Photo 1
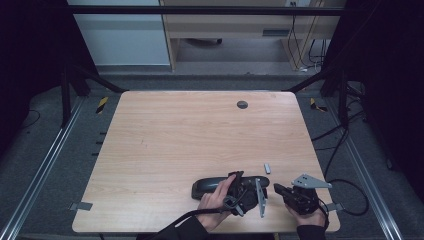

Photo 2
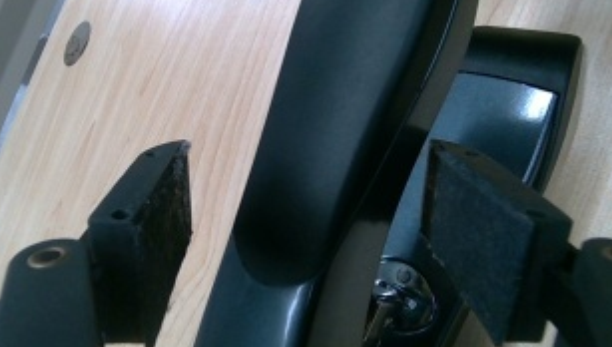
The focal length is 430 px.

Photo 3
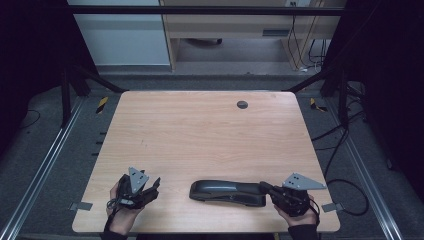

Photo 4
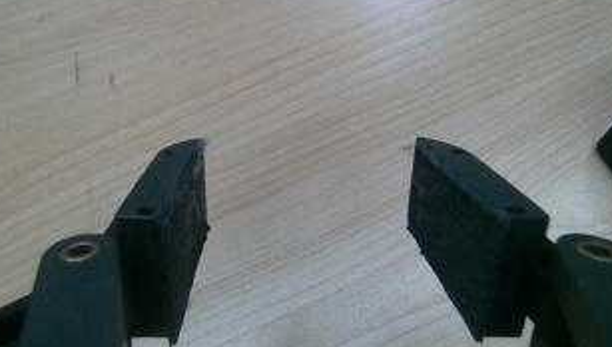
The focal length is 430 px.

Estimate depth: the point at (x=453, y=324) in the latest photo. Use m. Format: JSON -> {"estimate_m": 0.158}
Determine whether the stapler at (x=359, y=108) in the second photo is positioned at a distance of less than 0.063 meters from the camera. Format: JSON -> {"estimate": false}
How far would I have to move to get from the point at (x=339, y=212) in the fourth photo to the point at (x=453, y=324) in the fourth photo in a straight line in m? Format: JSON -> {"estimate_m": 0.058}
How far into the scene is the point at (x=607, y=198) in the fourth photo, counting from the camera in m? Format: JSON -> {"estimate_m": 0.177}
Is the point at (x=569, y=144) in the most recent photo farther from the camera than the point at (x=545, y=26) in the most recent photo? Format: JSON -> {"estimate": false}
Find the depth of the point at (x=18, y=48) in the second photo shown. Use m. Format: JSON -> {"estimate_m": 1.256}
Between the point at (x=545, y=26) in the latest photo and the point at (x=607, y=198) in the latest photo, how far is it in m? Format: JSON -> {"estimate_m": 0.098}
